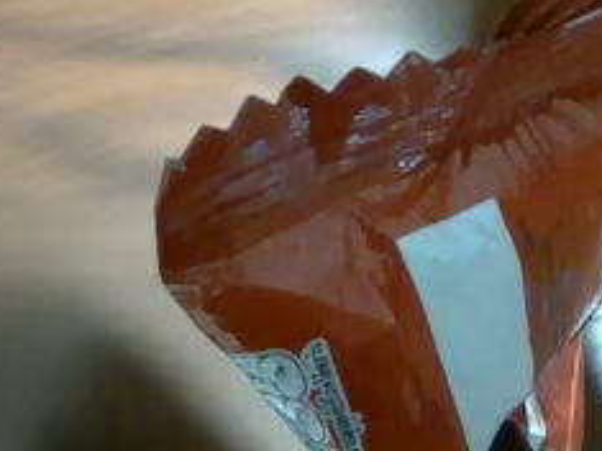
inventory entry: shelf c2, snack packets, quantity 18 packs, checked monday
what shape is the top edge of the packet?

zigzag, like saw teeth

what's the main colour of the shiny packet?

reddish orange

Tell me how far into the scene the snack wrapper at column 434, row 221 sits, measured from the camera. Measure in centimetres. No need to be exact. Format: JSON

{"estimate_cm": 7}

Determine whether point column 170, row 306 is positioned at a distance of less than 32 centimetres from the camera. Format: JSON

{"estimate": true}

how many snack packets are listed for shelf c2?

18 packs

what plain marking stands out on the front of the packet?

a blank whitish patch

